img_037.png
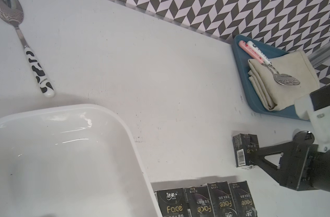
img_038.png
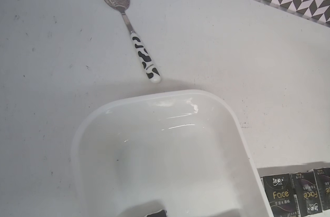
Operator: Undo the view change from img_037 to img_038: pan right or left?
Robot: right
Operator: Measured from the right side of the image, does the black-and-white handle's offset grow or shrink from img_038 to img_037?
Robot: grow
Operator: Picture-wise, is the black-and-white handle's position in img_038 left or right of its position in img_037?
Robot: right
